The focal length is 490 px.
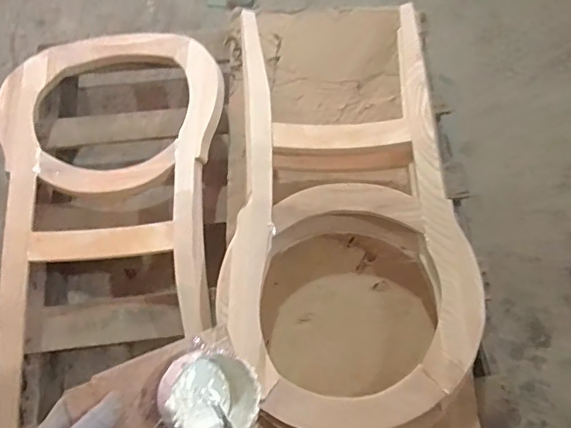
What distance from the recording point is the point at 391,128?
39.87 inches

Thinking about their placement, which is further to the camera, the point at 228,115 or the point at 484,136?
the point at 484,136

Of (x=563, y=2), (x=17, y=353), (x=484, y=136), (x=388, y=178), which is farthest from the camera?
(x=563, y=2)

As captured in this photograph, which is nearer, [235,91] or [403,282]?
[403,282]

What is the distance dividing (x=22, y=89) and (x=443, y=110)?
0.990m

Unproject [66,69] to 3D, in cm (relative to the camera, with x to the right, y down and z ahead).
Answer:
(-52.7, -34.8, 117.4)

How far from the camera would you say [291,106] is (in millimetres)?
1191

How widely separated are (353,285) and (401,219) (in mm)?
170

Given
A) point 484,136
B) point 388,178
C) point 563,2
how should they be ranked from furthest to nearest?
point 563,2, point 484,136, point 388,178

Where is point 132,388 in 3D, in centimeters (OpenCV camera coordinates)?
(-14.3, 16.2, 46.0)

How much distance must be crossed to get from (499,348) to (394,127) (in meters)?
0.554

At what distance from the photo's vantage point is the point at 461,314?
871 millimetres

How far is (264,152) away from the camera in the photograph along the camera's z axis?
0.965 m

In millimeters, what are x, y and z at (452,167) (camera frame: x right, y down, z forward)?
(386, -108, 1118)

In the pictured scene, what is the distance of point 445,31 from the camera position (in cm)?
140.4

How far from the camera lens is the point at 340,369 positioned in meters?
0.951

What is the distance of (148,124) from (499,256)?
915 mm

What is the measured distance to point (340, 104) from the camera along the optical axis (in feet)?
3.863

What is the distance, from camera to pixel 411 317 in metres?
0.971

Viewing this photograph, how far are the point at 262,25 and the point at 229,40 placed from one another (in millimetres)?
98

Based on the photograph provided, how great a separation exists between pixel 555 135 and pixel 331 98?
620 mm

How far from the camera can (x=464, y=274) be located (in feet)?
2.883

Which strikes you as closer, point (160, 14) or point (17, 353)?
point (17, 353)
